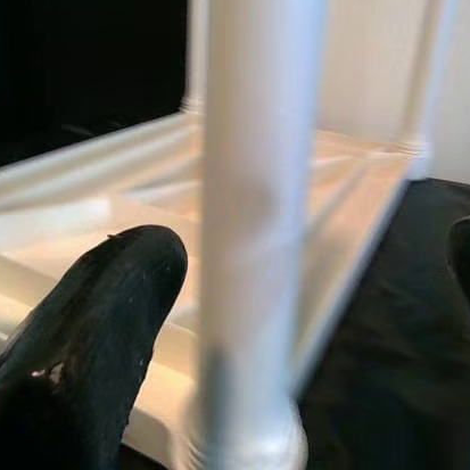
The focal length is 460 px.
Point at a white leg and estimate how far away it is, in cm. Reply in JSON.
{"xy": [433, 54], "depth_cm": 51.7}
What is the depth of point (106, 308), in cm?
6.8
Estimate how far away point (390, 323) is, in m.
0.286
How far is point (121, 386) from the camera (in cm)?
7.2
